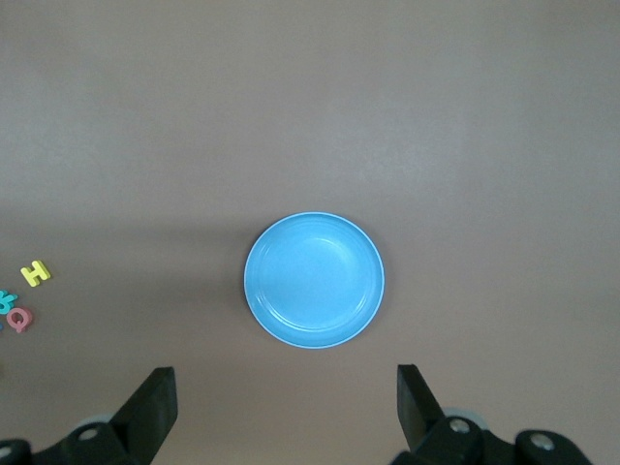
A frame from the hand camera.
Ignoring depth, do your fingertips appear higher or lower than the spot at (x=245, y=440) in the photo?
Higher
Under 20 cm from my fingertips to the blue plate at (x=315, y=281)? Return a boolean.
False
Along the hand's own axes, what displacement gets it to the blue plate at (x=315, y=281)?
1.9 cm to the right / 5.3 cm down / 37.8 cm forward
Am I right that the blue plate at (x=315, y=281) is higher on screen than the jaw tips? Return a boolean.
True
